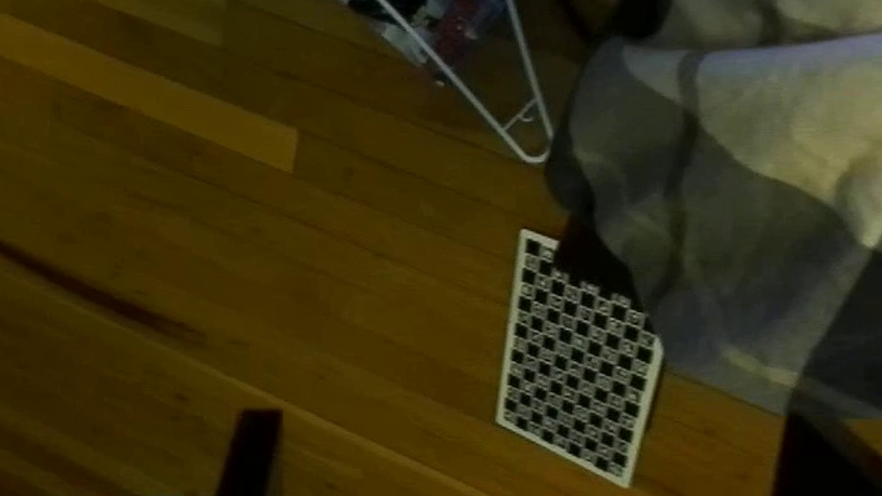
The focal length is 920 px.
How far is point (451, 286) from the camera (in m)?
1.186
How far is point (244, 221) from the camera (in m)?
1.266
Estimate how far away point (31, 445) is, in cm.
178.2
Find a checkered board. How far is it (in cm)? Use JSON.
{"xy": [579, 375], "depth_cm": 115.6}
